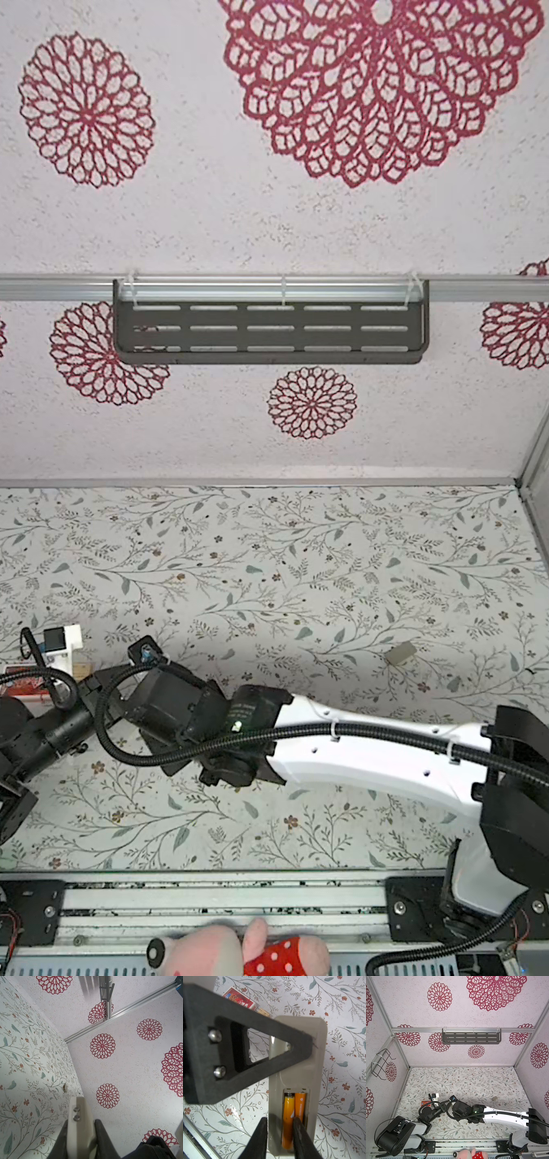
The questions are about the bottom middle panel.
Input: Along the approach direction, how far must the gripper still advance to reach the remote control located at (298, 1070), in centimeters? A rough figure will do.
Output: 1 centimeter
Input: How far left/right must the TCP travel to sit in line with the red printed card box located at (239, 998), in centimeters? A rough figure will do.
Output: 10 centimeters to the left
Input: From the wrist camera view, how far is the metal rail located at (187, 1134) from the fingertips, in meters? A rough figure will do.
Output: 0.25 meters
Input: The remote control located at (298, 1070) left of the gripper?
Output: no
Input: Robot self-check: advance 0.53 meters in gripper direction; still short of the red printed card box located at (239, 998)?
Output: no
